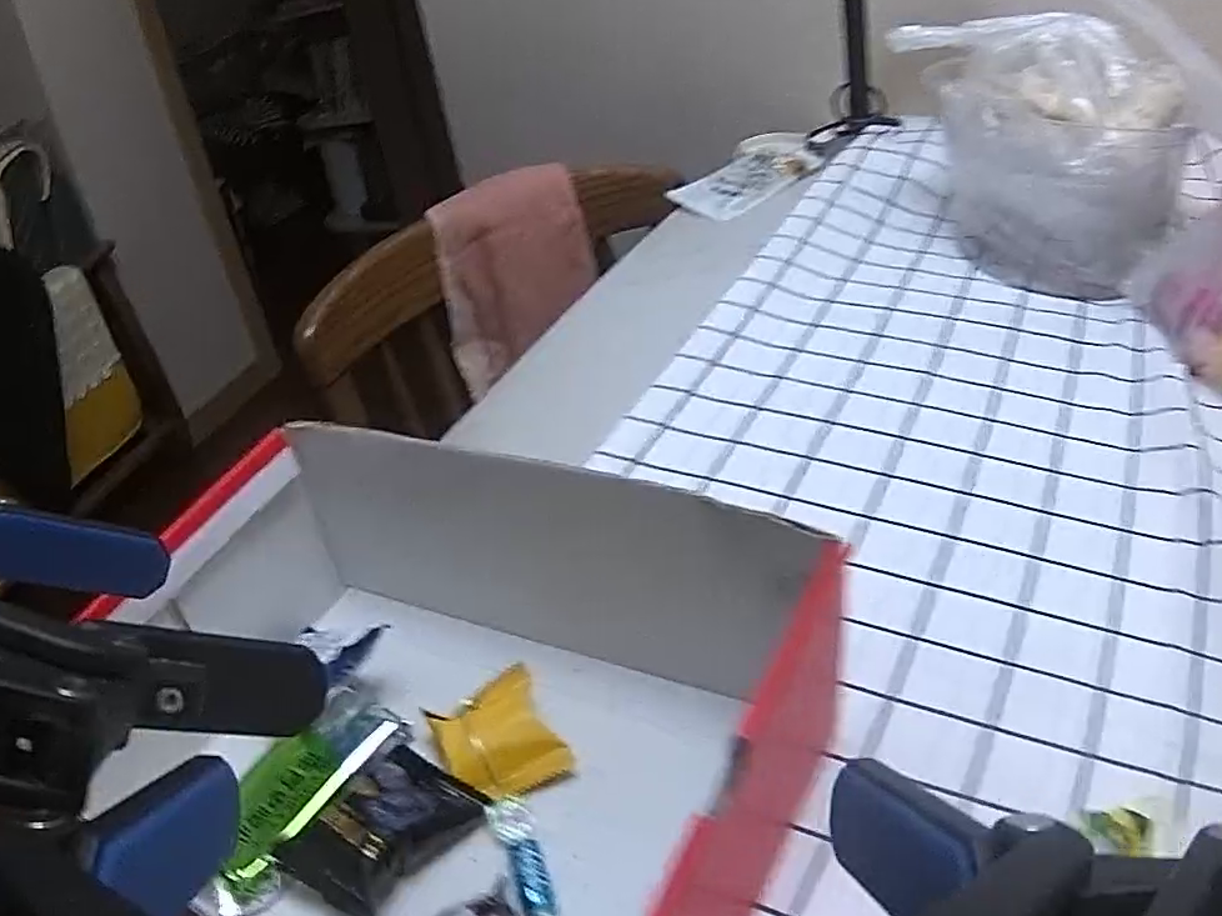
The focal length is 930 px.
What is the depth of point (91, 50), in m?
1.65
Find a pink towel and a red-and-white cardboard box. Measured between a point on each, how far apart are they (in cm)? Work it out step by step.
Pink towel: at (512, 243), depth ≈ 86.7 cm
Red-and-white cardboard box: at (672, 626), depth ≈ 39.1 cm
Difference in the image plane ≈ 33.9 cm
Depth difference = 86.7 − 39.1 = 47.6 cm
Distance = √(difference in the image plane² + depth difference²) = √(33.9² + 47.6²) = 58.4 cm
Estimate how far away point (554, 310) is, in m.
0.91
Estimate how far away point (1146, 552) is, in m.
0.41
